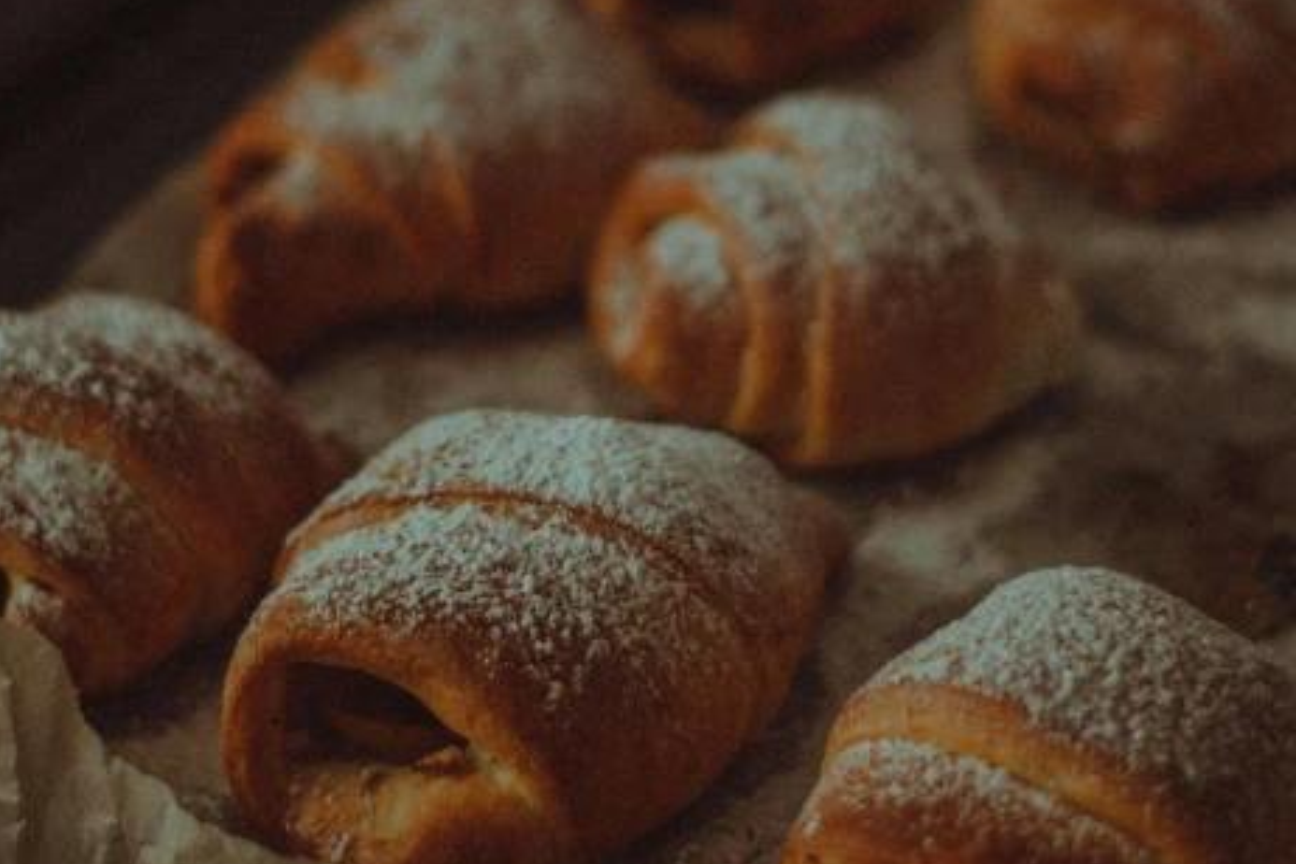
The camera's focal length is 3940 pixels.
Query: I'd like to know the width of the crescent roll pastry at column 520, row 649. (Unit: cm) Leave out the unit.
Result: 6.0
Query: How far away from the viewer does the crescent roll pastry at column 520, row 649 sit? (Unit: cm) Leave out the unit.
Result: 50.0
